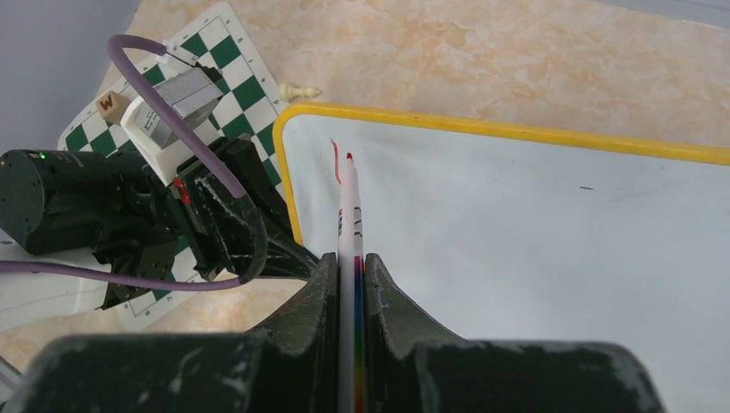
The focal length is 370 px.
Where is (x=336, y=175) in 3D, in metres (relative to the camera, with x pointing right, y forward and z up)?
(-0.018, 0.233, 0.021)

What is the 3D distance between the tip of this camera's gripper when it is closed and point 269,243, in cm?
14.4

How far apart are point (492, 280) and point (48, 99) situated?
659 millimetres

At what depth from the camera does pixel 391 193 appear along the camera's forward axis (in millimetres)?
226

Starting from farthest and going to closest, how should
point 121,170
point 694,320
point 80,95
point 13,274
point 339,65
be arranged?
point 80,95 → point 339,65 → point 121,170 → point 13,274 → point 694,320

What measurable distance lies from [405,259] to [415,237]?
2.0 cm

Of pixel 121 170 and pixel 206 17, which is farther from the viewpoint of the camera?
pixel 206 17

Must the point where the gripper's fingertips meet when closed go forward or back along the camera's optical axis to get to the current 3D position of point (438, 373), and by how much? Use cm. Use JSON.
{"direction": "back", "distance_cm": 11.6}

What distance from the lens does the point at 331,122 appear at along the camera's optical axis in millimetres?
206

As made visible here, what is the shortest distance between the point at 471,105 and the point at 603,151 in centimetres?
25.6

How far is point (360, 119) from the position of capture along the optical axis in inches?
8.03

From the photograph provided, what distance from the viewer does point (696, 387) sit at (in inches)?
9.31

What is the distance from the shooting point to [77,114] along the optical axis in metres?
0.554

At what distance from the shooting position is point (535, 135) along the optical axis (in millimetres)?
181

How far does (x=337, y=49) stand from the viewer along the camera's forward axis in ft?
1.520

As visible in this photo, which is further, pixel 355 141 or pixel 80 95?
pixel 80 95

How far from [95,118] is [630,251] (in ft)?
2.147

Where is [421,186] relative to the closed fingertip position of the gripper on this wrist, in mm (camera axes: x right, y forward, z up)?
(37, 68, 34)

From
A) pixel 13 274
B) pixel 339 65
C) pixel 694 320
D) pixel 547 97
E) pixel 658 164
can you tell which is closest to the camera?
pixel 658 164

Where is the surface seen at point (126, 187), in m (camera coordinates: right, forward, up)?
(-0.187, 0.289, 0.017)

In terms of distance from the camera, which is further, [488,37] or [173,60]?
[488,37]

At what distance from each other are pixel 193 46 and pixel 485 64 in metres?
0.393

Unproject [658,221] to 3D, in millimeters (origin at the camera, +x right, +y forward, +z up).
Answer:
(147, 184, -6)

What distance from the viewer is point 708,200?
17.2cm

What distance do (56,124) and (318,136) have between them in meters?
0.569

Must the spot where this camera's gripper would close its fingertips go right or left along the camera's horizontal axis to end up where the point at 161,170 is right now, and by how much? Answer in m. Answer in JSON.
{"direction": "left", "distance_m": 0.130}

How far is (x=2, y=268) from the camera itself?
23.7cm
